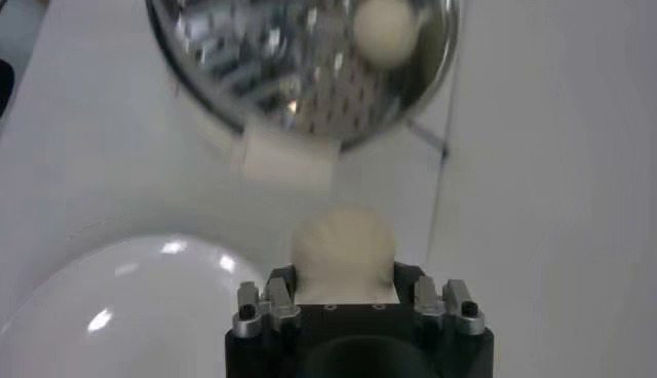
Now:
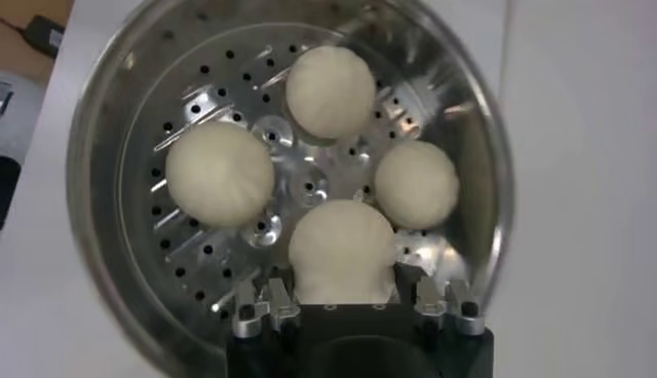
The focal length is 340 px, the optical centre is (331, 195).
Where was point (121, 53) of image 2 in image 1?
out of view
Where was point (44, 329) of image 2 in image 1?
[64, 143]
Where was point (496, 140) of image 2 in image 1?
out of view
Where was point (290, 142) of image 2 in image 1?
out of view
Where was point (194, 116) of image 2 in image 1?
out of view
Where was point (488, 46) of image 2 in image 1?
out of view
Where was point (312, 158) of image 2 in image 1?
out of view
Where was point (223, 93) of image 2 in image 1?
out of view
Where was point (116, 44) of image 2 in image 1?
out of view
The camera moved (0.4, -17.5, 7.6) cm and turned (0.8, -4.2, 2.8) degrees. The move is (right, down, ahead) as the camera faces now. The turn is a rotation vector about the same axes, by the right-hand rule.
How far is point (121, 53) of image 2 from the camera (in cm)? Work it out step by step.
In image 1: out of view, so can't triangulate
Depth ≈ 19.2 cm
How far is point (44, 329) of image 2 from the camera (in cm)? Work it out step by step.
In image 1: (64, 143)
Lens distortion: small
With the camera's turn undone = (64, 143) rotated by (-0.8, 4.2, -2.8) degrees = (101, 162)
Disparity in y = 162 - 329 = -167 px
Pixels from centre = 162 - 195 = -33 px
Depth = (focal length · move down - pixels from centre · move ahead) / disparity = (340 · (-17.5) - (-33) · 7.6) / (-167) = (-5950 - (-250.8)) / (-167) = -5699.2 / (-167) = 34.1 cm
